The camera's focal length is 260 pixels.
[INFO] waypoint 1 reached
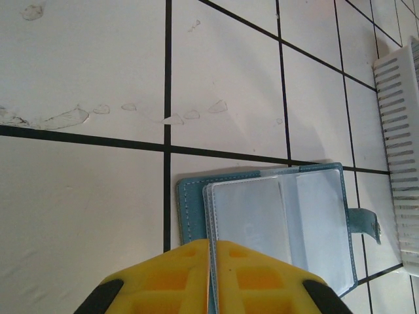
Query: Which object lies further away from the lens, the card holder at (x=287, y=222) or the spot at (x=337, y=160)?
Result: the spot at (x=337, y=160)
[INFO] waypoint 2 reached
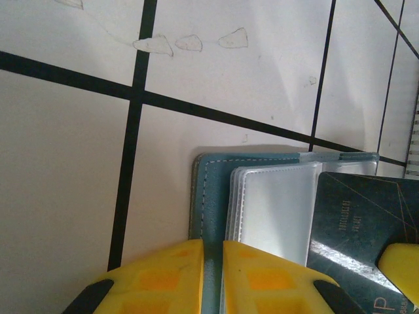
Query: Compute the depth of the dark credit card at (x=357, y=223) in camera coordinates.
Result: 126 mm
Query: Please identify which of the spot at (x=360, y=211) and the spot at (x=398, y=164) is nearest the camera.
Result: the spot at (x=360, y=211)
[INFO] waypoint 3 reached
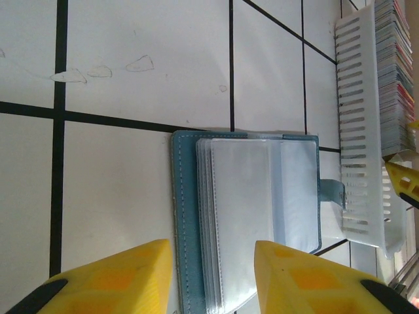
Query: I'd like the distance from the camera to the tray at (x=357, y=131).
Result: 268 mm
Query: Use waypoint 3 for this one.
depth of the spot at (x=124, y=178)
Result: 116 mm
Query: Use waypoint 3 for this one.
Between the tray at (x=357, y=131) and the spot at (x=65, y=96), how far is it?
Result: 269 mm
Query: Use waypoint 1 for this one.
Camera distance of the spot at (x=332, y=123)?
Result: 236 mm
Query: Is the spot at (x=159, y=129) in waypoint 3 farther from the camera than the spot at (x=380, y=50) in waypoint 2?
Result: nope
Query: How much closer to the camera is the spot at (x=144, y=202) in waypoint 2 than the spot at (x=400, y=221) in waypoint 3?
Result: 230 mm
